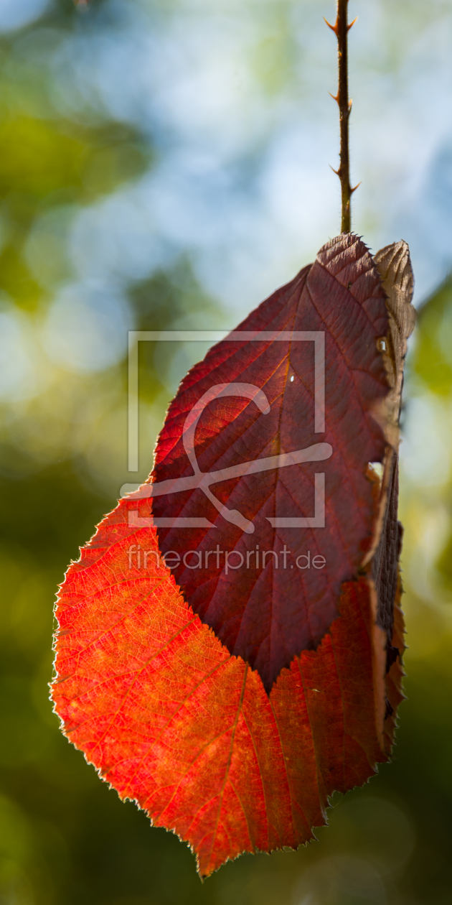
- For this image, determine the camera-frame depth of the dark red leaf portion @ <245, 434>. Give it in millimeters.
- roughly 81 mm
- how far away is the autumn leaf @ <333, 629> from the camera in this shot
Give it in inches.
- roughly 3.4 in
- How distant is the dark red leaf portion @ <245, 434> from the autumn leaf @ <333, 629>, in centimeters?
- roughly 3.1 cm
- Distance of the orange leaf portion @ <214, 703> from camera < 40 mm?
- no
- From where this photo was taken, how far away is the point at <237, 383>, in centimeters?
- roughly 8.3 cm
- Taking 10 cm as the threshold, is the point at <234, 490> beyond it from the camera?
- no
